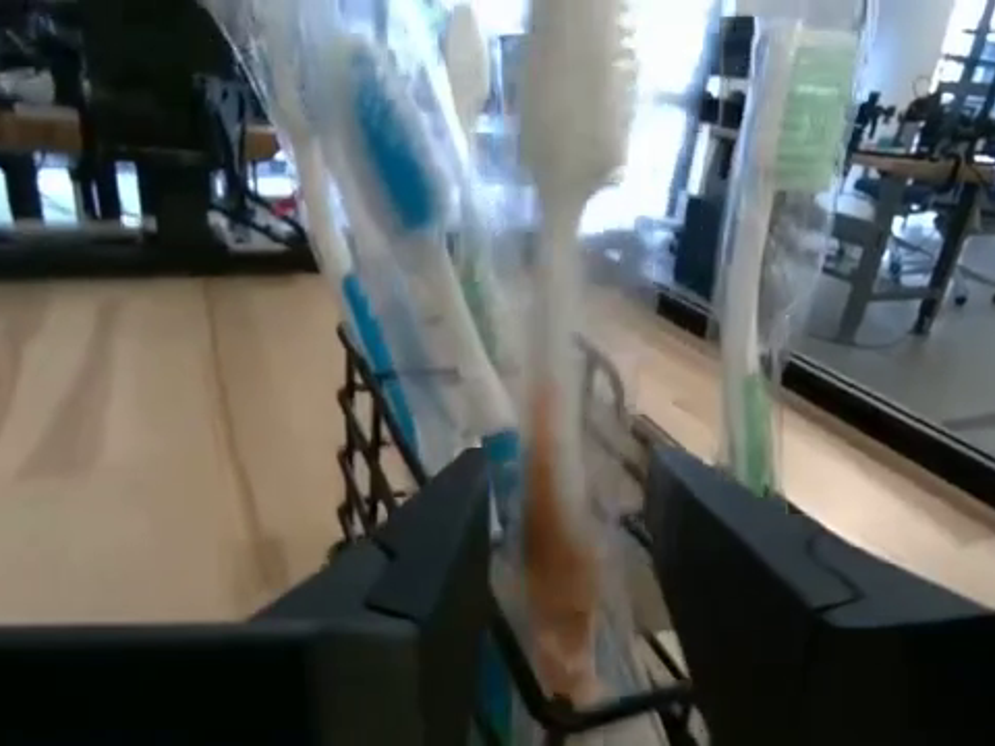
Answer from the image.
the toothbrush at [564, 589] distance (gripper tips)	17 mm.
